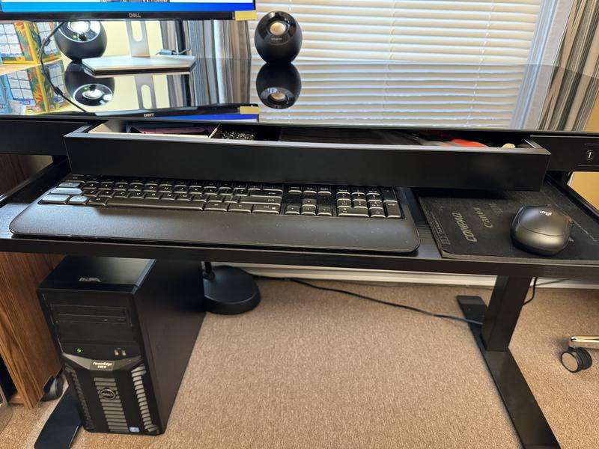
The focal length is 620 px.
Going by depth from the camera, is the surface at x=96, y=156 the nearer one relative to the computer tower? Yes
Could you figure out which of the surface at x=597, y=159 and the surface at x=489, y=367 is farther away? The surface at x=489, y=367
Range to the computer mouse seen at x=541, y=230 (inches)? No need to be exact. Approximately 29 inches
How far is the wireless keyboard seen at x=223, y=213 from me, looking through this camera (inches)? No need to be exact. Approximately 31 inches
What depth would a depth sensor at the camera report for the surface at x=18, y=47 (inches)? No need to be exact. Approximately 50 inches
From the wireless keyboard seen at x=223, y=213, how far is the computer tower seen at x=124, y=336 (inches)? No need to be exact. Approximately 15 inches
